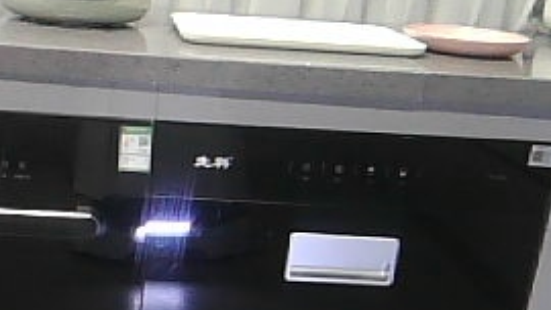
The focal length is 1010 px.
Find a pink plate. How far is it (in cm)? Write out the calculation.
Position in the image: (458, 39)
Edges: (406, 34), (526, 46)
Size in pixels = sqrt((526 - 406)^2 + (46 - 34)^2) = 121 px
Actual size: about 18.5 cm
Depth = focal length * actual size / size in pixels = 1010 * 18.5 / 121 = 154.4 cm
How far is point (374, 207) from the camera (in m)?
1.457
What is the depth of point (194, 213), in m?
1.442
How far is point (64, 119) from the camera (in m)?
1.379
